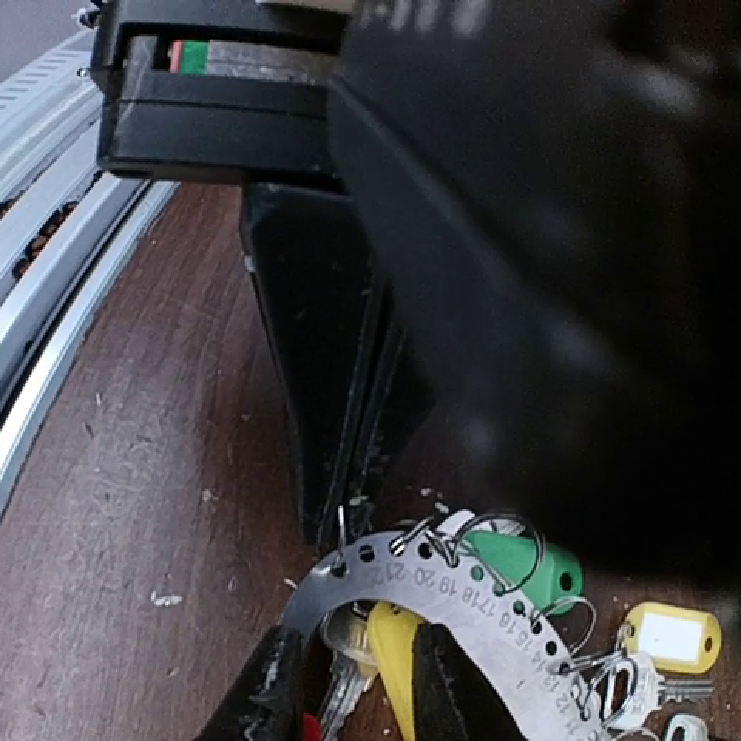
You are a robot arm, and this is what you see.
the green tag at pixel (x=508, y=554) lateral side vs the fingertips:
Right.
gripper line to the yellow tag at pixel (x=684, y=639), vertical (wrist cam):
52 mm down.
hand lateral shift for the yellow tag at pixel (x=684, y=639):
112 mm to the right.
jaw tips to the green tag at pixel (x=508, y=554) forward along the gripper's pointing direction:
44 mm.
